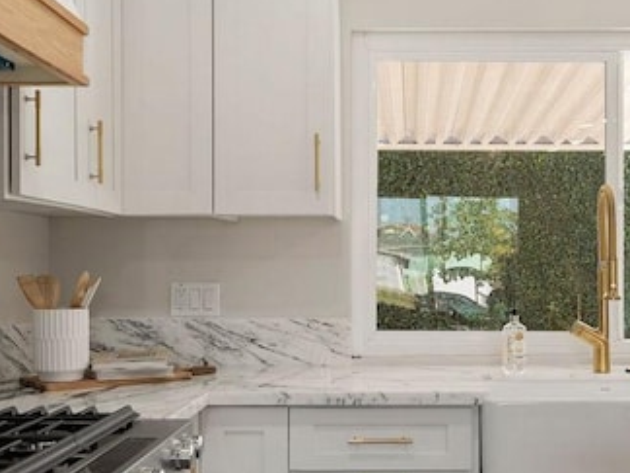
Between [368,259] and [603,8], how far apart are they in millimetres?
1148

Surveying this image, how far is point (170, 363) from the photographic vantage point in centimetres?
283

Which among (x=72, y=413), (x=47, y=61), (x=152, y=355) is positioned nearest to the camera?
(x=47, y=61)

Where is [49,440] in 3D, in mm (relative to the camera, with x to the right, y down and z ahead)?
(-463, 361, 1665)

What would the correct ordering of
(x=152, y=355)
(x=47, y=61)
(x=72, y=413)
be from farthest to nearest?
1. (x=152, y=355)
2. (x=72, y=413)
3. (x=47, y=61)

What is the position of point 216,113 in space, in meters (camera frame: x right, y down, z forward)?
(-0.28, -0.36, 2.76)

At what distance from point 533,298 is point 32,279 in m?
1.57

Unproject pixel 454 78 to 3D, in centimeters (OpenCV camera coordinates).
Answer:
(48, -54, 313)

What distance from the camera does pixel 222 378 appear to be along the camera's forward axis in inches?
108

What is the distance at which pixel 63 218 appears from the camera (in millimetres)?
3137

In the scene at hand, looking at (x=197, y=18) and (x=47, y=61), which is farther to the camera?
(x=197, y=18)

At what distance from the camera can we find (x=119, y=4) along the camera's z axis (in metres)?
2.79

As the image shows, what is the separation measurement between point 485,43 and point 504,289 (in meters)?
0.83

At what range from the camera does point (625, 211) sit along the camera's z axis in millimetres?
3045

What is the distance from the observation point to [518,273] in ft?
10.0

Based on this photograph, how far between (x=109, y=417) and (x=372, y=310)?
1.37 metres

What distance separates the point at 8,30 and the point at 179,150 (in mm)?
1277

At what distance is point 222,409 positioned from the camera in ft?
7.88

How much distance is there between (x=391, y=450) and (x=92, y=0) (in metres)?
1.46

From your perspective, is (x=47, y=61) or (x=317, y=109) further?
(x=317, y=109)

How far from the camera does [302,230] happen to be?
10.1 ft

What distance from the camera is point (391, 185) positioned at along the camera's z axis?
3.13 m

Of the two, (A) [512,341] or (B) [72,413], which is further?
(A) [512,341]
